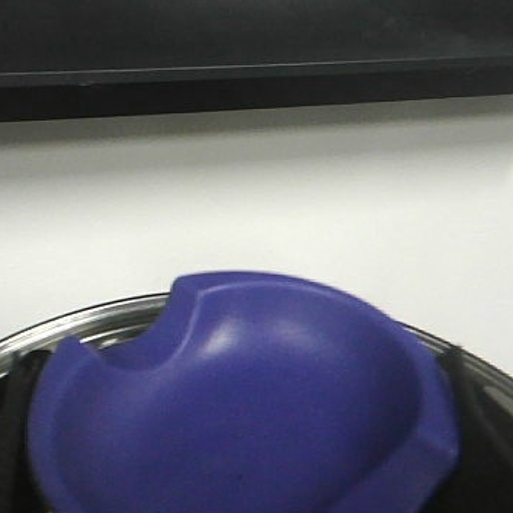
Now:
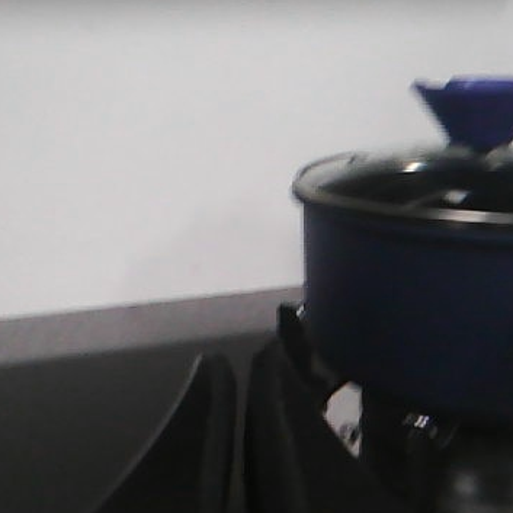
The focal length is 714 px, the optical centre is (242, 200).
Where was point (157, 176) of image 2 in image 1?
hidden
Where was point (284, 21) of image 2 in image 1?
[233, 219]
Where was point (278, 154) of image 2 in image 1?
hidden
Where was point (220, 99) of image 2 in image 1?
hidden
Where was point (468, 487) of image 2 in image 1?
out of view
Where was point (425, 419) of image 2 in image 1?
out of view
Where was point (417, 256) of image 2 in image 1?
out of view
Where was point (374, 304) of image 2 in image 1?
out of view
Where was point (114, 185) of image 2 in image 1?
hidden
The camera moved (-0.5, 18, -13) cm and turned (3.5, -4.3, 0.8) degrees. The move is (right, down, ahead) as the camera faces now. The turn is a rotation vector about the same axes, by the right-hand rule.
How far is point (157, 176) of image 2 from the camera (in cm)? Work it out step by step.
In image 1: hidden, so can't triangulate
Depth by eye ≈ 56.8 cm
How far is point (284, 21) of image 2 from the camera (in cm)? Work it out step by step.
In image 1: (233, 219)
Lens distortion: small
Corrected for the turn = (233, 219) rotated by (-3.5, 4.3, -0.8) degrees = (287, 263)
Shift in y = 263 - 21 = 242 px
Pixels from centre = 263 - 200 = 63 px
Depth = (focal length · move down - pixels from centre · move ahead) / shift = (714 · 18 - 63 · (-13)) / 242 = (12852 - (-819)) / 242 = 13671 / 242 = 56.5 cm
